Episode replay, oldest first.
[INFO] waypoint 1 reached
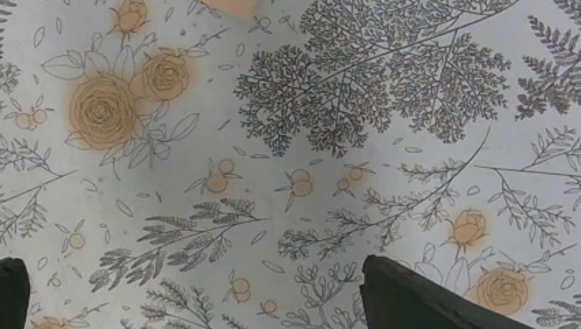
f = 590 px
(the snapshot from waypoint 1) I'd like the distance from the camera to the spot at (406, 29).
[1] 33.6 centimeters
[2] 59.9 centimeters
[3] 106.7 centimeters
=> [1]
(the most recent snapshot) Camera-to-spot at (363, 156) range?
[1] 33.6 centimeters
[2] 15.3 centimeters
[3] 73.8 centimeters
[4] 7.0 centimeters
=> [1]
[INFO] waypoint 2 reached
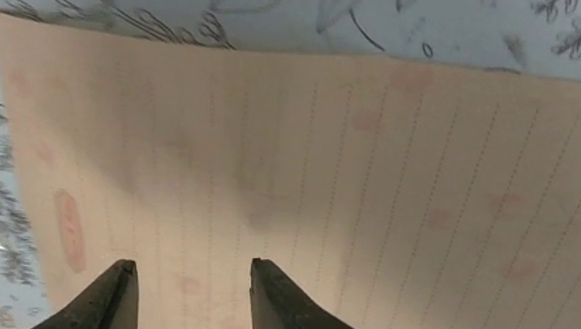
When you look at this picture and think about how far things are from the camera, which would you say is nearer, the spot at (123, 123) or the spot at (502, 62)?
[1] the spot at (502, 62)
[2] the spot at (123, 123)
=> [1]
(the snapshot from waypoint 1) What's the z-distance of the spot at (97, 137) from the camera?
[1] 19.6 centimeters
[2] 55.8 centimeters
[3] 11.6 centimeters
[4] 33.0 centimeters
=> [4]
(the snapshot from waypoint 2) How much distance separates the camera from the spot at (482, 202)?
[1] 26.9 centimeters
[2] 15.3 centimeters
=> [2]
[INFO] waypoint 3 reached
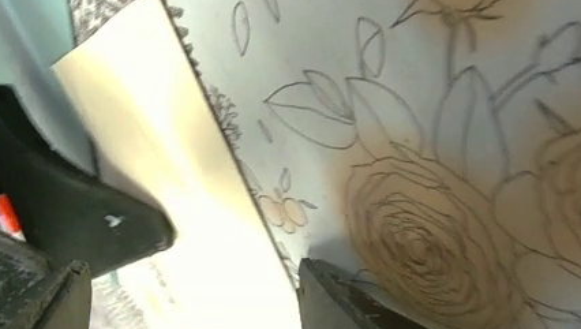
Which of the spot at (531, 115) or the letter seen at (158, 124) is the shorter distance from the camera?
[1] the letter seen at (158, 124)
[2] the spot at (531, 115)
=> [2]
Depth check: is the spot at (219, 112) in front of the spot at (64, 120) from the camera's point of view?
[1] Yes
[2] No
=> [1]
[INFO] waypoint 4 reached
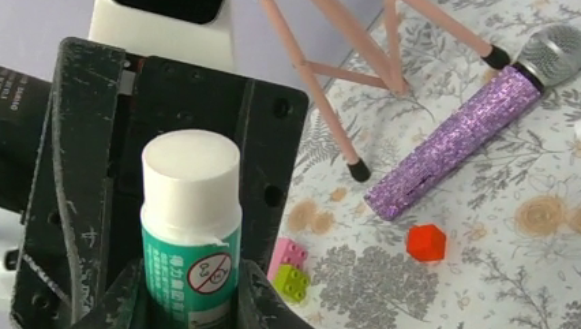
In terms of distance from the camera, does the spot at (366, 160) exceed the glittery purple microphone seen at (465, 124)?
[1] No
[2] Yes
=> [2]
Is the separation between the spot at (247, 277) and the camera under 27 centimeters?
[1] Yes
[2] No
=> [1]
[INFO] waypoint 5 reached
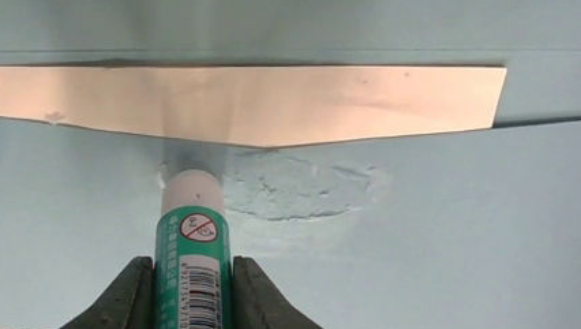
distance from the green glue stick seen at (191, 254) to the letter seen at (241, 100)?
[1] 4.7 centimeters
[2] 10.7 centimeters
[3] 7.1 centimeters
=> [1]
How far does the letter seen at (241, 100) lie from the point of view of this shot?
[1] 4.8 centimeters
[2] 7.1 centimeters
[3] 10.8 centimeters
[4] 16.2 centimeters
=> [4]
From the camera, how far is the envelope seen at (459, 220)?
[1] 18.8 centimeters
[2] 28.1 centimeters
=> [1]
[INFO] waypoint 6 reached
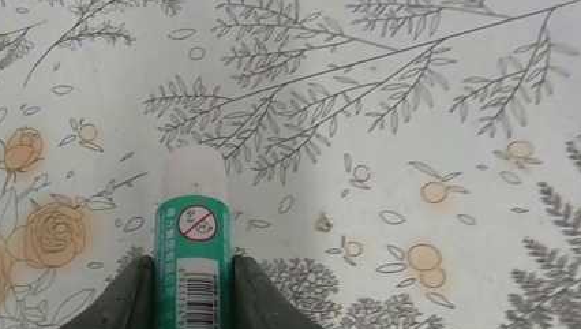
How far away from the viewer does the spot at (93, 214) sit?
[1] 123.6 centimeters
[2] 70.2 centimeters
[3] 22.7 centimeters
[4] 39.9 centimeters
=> [3]
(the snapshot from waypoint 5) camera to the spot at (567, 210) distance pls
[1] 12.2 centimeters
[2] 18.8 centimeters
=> [2]
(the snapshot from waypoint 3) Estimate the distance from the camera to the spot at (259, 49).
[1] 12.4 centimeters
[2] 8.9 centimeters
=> [1]
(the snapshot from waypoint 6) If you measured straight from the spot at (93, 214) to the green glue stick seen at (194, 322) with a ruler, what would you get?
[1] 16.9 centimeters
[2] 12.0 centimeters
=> [2]
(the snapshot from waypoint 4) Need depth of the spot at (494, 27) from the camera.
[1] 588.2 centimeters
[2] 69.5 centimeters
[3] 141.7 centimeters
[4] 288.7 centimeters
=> [2]
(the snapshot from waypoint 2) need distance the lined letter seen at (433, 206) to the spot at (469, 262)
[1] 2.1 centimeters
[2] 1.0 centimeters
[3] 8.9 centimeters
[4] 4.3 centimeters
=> [1]
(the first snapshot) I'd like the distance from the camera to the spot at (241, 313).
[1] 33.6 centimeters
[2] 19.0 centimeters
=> [1]
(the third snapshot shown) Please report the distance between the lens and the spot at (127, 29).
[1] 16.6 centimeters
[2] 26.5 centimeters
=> [1]
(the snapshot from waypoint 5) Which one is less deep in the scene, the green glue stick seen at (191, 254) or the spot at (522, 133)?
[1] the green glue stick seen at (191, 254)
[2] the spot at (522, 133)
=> [1]
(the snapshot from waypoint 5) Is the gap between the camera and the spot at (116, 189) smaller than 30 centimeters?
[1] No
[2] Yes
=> [2]
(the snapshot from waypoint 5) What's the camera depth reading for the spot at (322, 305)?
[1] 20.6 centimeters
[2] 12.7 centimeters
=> [1]
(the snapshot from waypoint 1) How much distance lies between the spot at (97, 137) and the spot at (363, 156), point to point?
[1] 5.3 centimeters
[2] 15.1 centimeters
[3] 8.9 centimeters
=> [2]
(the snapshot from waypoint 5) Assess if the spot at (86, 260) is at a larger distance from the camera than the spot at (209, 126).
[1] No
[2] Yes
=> [2]
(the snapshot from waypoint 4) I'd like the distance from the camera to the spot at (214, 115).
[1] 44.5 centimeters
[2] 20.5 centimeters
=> [2]
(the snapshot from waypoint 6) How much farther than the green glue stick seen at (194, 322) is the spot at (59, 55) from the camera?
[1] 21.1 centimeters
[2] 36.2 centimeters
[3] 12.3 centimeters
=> [3]
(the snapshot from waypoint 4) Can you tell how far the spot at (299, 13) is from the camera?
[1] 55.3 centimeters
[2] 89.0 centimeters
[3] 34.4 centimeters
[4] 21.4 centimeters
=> [2]
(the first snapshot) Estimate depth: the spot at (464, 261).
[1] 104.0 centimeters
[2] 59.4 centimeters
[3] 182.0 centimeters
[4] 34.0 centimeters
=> [4]
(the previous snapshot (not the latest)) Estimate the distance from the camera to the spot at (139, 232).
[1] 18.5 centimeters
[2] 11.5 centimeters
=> [1]
